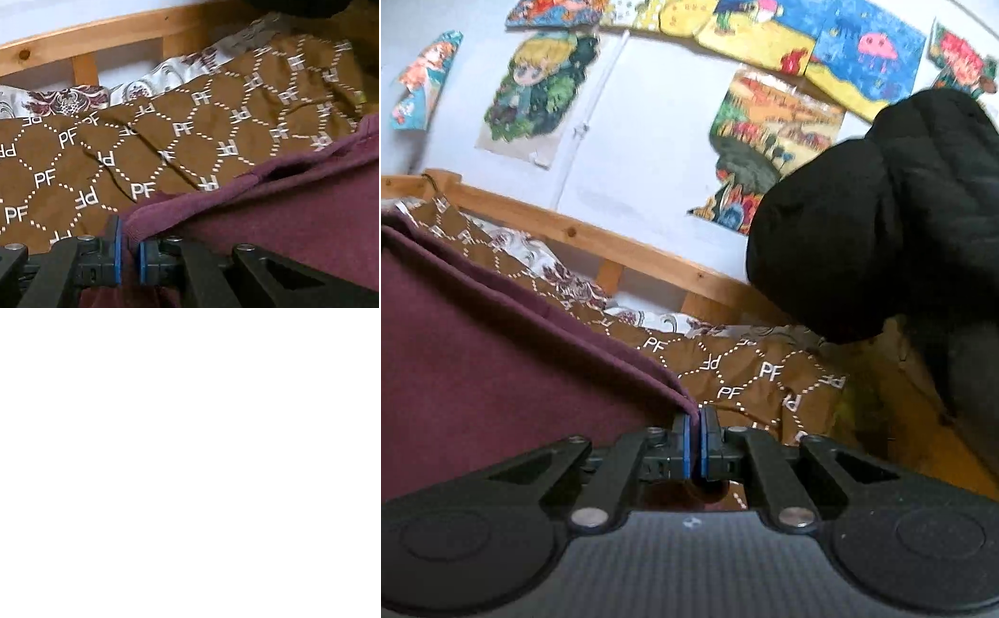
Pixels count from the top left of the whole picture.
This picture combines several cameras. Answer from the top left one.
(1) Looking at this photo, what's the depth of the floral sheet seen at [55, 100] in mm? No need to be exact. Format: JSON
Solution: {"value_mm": 549}
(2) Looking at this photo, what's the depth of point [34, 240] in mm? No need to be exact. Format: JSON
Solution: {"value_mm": 364}
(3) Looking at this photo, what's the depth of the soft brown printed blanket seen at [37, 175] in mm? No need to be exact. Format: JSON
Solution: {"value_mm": 432}
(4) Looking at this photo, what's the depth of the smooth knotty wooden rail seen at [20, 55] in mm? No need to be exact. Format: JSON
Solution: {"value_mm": 497}
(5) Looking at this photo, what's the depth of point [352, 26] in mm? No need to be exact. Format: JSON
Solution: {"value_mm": 617}
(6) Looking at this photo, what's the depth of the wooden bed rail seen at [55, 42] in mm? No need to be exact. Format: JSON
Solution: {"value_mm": 521}
